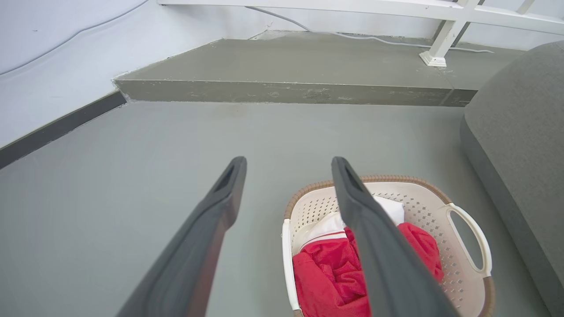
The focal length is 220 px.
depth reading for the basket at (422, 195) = 0.373 m.
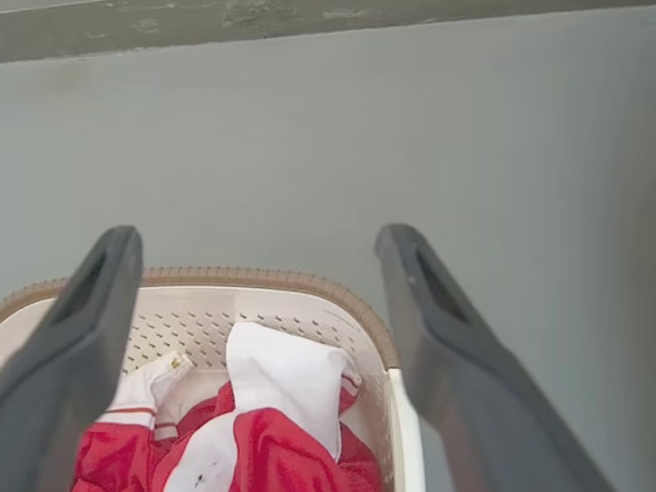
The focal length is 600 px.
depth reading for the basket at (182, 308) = 0.388 m.
